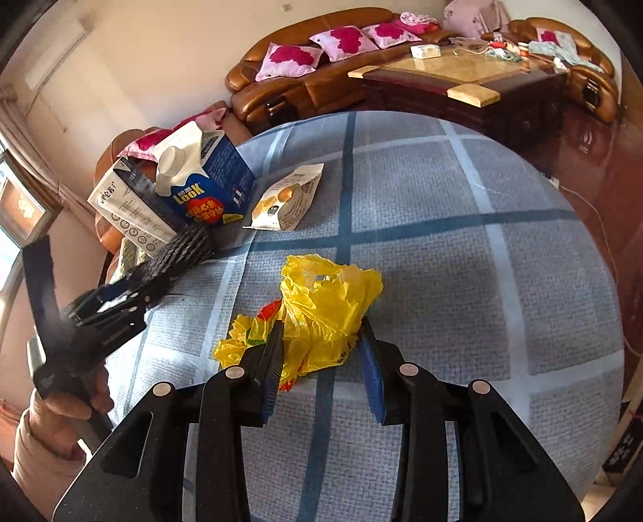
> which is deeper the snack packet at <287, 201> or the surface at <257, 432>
The snack packet at <287, 201>
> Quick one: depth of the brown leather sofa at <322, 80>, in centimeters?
Approximately 134.2 centimeters
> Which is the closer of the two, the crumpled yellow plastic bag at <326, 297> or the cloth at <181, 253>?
The crumpled yellow plastic bag
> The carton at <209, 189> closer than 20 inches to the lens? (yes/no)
Yes
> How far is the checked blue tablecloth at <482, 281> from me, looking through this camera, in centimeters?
Approximately 11.6 centimeters
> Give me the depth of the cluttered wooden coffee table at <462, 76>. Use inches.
Approximately 24.1 inches
